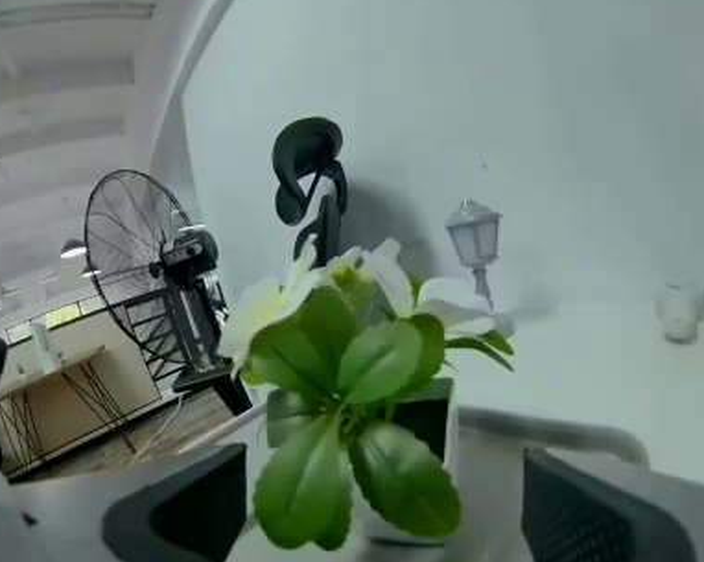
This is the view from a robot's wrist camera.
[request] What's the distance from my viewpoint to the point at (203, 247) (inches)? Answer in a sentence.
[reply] The camera is separated from the point at (203, 247) by 36.3 inches.
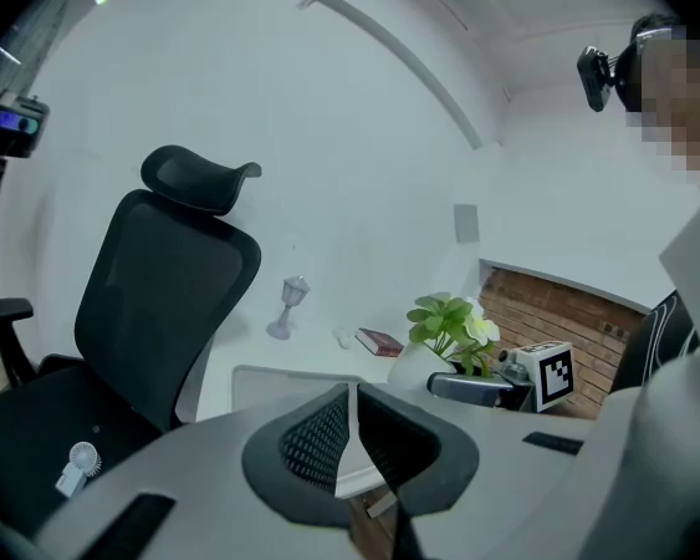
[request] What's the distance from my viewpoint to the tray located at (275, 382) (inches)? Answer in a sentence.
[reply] The camera is separated from the tray located at (275, 382) by 11.5 inches.
